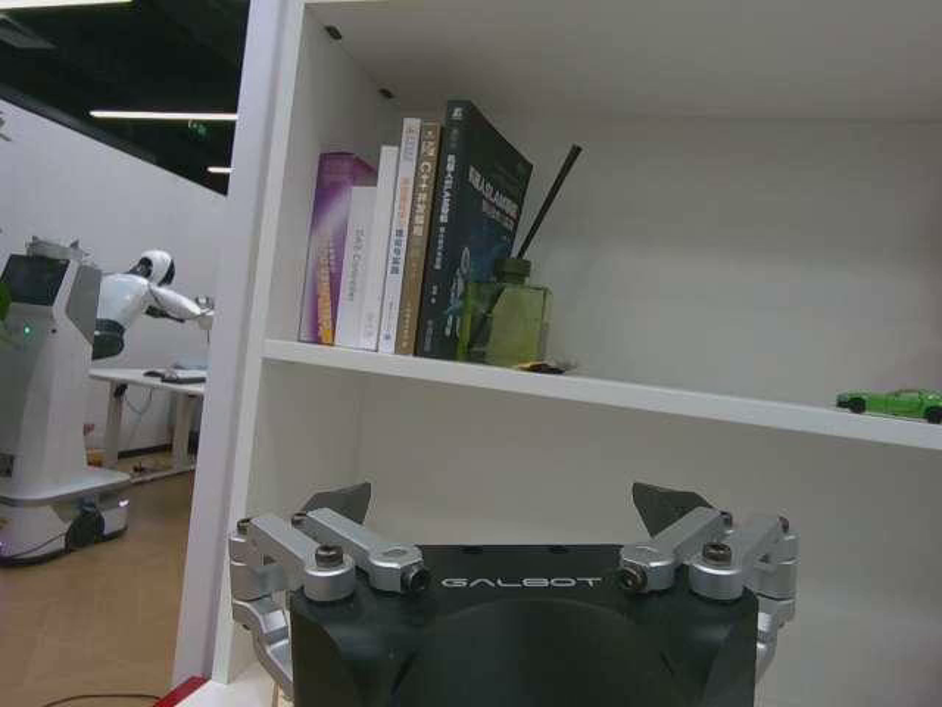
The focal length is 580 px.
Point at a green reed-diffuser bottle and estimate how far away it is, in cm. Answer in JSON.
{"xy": [505, 320], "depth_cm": 61.4}
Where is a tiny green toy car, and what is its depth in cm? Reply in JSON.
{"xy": [901, 404], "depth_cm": 43.6}
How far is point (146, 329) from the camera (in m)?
4.037
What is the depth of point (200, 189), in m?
4.437
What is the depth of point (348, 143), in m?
0.667
